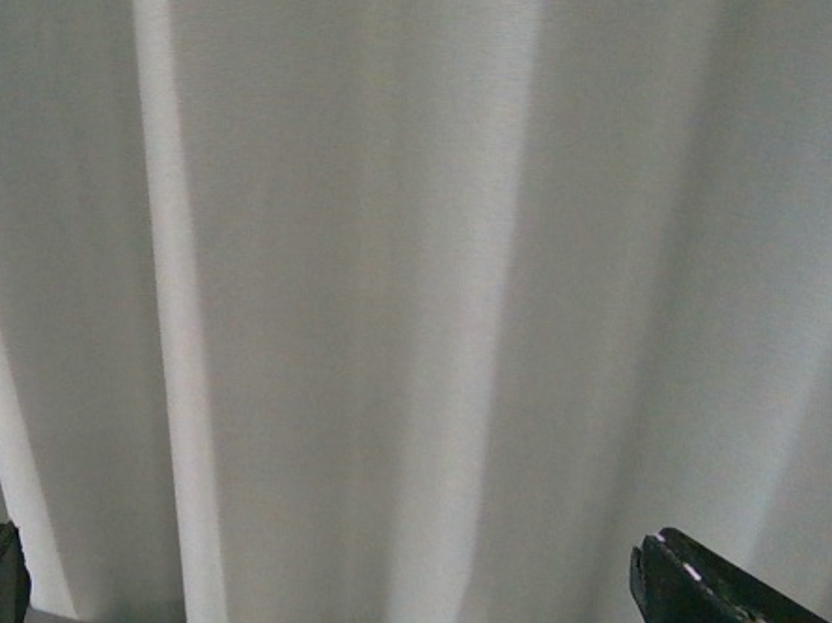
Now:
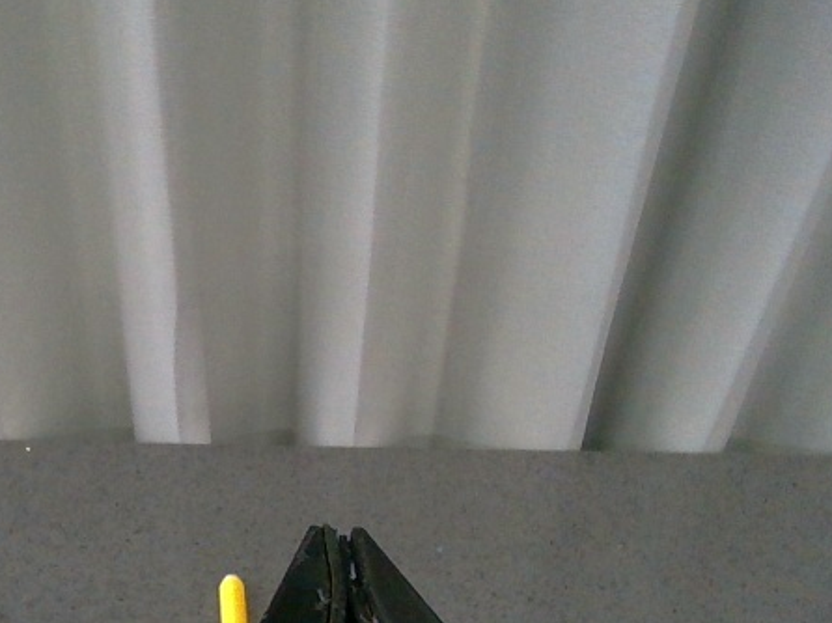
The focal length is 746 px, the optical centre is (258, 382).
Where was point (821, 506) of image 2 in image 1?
out of view
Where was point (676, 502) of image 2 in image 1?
out of view
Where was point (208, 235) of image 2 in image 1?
[515, 519]
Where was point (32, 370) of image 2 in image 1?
[283, 605]
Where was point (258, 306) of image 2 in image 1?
[560, 590]
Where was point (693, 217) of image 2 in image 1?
out of view
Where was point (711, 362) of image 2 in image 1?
out of view
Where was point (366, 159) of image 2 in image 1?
[757, 482]
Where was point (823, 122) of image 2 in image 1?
out of view
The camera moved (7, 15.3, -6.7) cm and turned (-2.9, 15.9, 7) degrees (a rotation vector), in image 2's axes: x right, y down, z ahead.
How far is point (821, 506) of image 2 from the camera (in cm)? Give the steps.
Match in image 1: out of view, so can't triangulate
Depth by eye ≈ 54.4 cm
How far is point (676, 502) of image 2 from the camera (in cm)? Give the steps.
Match in image 1: out of view, so can't triangulate
Depth by eye ≈ 55.0 cm
